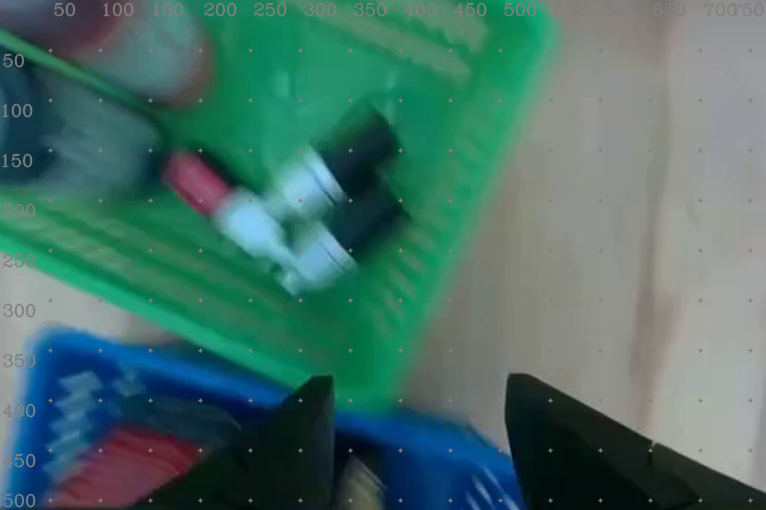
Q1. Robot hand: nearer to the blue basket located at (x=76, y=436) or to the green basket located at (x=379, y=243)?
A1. green basket

